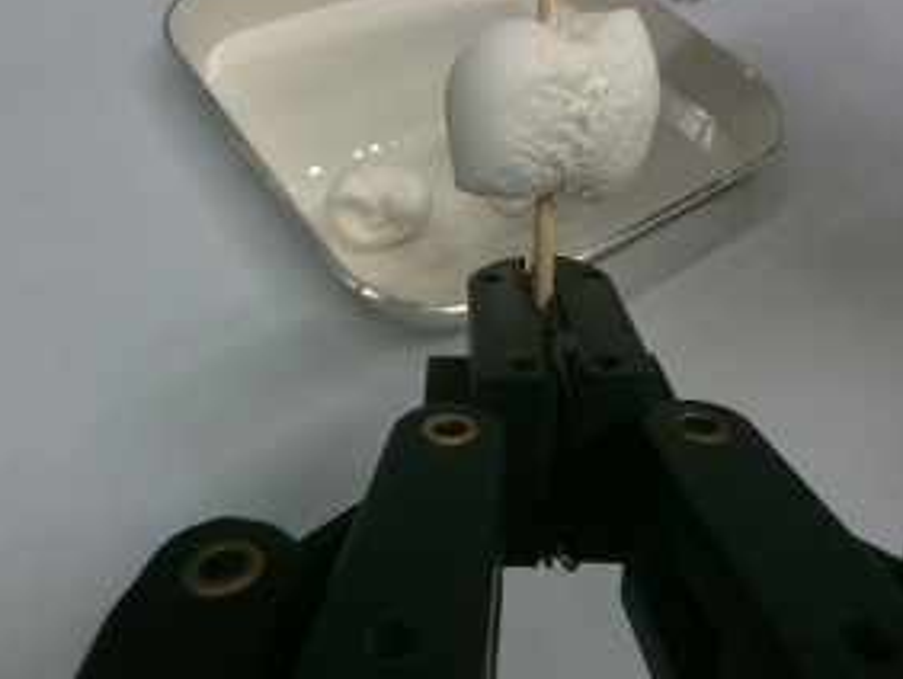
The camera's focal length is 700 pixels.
Question: When you look at this picture and think about how far things are from the camera, which would you say is nearer, the tray seen at (270, 8) or the white marshmallow seen at (555, 104)?
Answer: The white marshmallow, by the look of it.

Question: I'm curious how long the white marshmallow seen at (555, 104) is. (Unit: millimetres)
Answer: It measures roughly 32 millimetres.

Question: Could a parallel gripper set to 12 millimetres close around the white marshmallow seen at (555, 104)? Answer yes or no.
Answer: no

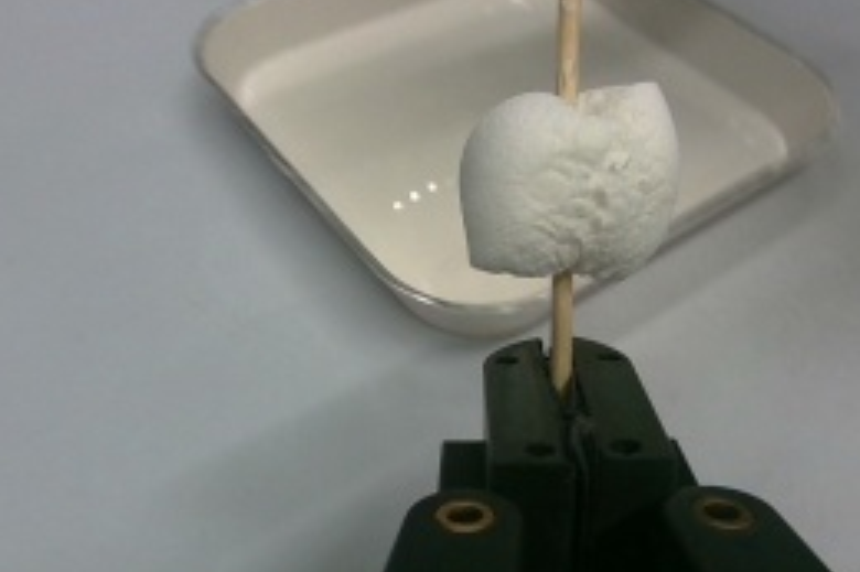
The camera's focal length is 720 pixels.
Question: Could a parallel gripper set to 10 millimetres close around the puffy white marshmallow seen at (570, 180)? Answer yes or no.
Answer: no

